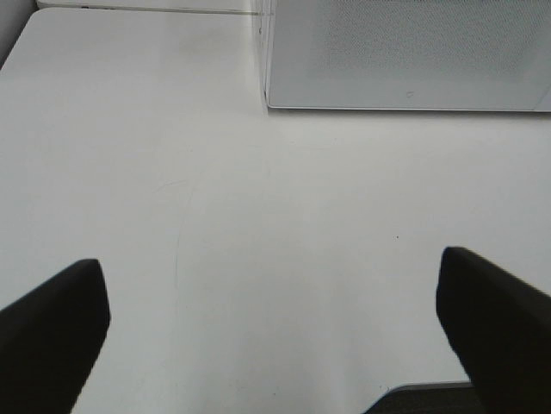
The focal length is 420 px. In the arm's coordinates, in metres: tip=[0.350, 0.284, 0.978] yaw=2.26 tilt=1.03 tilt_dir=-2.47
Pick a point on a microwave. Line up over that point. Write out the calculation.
Microwave: pixel (405, 52)
Spot straight below the gripper: below the image
Offset right in the image ≈ 0.159 m
Offset up in the image ≈ 0.372 m
Image right, in the arm's axes = (cos(yaw), sin(yaw)) = (cos(2.26), sin(2.26)) = (-0.636, 0.772)
Image up, in the arm's axes = (-sin(yaw), cos(yaw)) = (-0.772, -0.636)
Move = offset right × image right + offset up × image up = 0.159 × (-0.636, 0.772) + 0.372 × (-0.772, -0.636) = (-0.388, -0.114) m
New position = tip + move = (0.350, 0.284) + (-0.388, -0.114) = (-0.038, 0.170) m
Length of the move = √((-0.388)² + (-0.114)²) = 0.404 m
Already lined up (within 0.02 m)? 0.404 ≥ 0.02, so no
